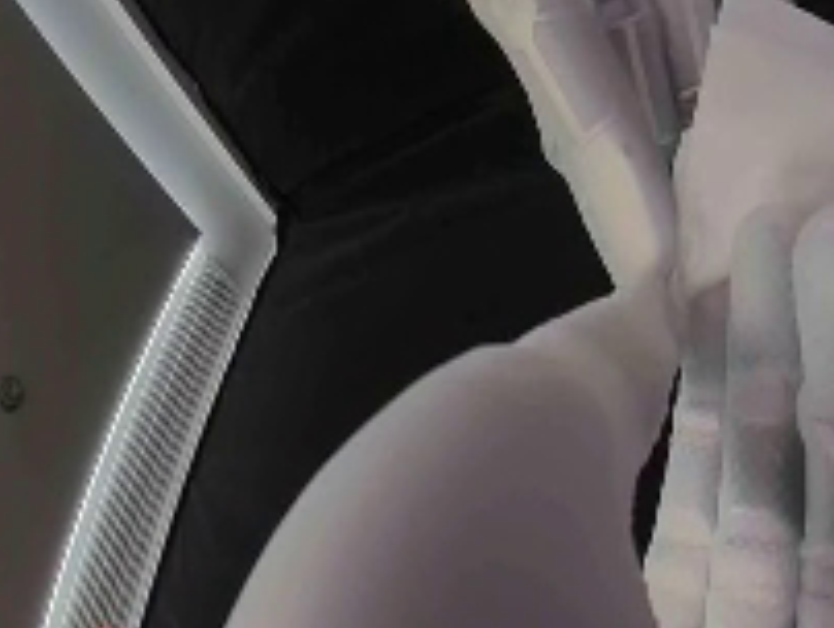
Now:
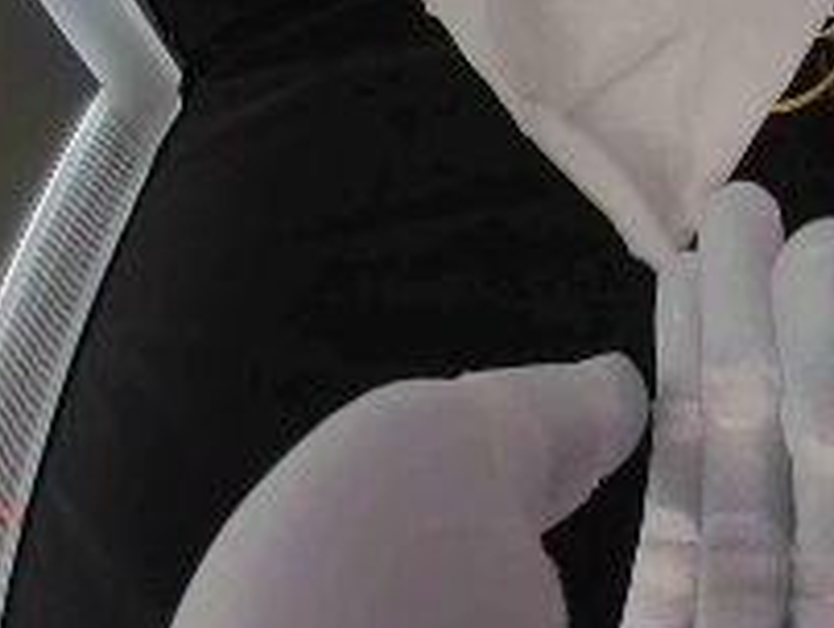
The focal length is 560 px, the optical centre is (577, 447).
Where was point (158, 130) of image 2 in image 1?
[257, 271]
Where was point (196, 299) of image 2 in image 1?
[300, 436]
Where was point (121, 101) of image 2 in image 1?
[221, 246]
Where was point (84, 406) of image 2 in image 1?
[194, 536]
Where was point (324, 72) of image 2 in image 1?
[414, 209]
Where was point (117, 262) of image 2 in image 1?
[223, 397]
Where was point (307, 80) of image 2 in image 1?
[399, 218]
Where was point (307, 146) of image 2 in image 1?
[402, 284]
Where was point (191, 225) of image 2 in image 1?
[294, 363]
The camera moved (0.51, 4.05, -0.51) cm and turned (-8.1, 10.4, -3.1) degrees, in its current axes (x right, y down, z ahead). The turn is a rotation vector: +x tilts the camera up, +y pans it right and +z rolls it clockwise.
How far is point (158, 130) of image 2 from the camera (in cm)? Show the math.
Match in image 1: (257, 271)
Lens distortion: too large to triangulate
Depth by eye ~ 123.3 cm
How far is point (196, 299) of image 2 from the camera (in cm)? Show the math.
Match in image 1: (300, 436)
Lens distortion: too large to triangulate
Depth by eye ~ 99.5 cm
